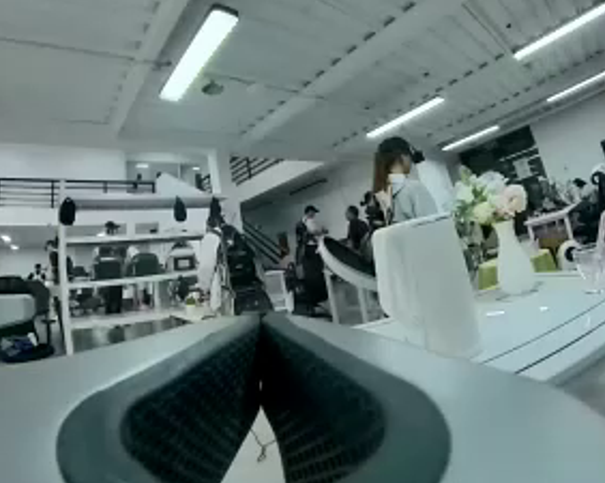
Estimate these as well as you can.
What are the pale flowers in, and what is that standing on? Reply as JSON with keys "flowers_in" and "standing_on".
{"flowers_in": "white vase", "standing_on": "white table"}
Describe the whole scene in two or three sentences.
A wide-angle view of a large, busy indoor workspace with a sloped white ceiling and an upper level with railings. Two dark gripper fingers fill the bottom of the frame, with a white table to the right and white shelving to the left. Several people, some wearing caps, are standing around in the background.
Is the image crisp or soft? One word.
Soft
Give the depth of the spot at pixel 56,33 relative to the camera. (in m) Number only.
1.74
